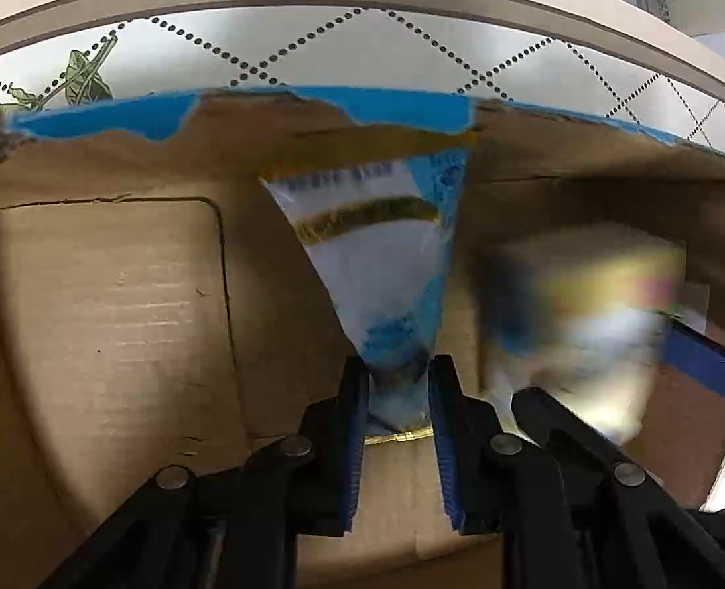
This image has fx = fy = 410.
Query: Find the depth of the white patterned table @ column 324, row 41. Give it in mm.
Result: 147
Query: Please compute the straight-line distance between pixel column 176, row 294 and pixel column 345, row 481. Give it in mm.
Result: 109
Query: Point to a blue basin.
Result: Not in this picture
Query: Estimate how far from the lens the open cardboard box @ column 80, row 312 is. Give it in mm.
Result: 141
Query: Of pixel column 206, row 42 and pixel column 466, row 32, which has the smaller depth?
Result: pixel column 206, row 42
